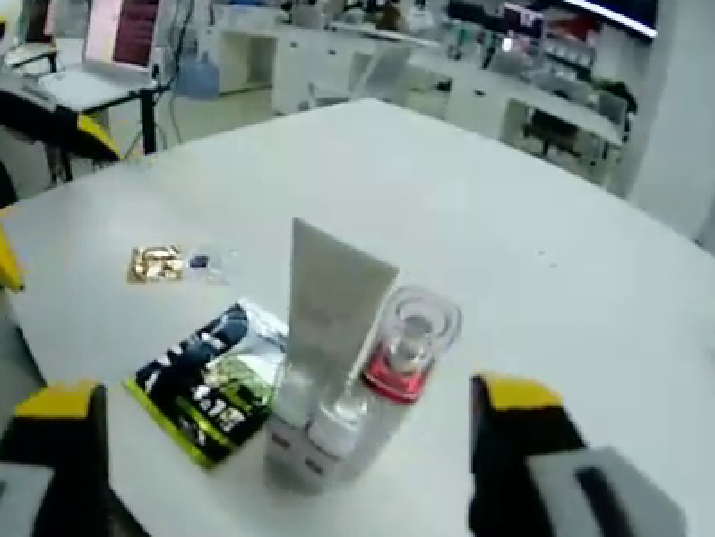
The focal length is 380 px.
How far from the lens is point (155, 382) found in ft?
0.932

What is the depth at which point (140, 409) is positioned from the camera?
0.859 feet

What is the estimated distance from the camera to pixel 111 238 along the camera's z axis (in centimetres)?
41.4

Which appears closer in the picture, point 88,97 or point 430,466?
point 430,466

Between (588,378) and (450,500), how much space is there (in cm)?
23.4

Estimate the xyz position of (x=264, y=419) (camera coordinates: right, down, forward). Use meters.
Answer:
(-0.070, 0.125, 0.283)

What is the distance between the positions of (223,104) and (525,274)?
338.0 cm

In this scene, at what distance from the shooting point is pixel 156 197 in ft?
1.674

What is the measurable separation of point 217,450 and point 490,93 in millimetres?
2403

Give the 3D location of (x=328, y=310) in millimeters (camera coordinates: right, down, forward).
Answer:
(-15, 22, 200)

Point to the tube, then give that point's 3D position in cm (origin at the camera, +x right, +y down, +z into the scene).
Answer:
[332, 298], at (-1.3, 1.5, 19.4)

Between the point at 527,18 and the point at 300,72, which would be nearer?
the point at 300,72

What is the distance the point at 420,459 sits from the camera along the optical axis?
0.933 feet

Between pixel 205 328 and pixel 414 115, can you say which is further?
pixel 414 115

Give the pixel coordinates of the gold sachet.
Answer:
(158,262)

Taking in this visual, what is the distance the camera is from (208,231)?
0.470 meters

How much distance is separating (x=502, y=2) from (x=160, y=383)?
559.3 cm

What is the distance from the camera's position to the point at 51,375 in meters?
0.251

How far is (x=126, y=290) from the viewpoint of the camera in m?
0.357
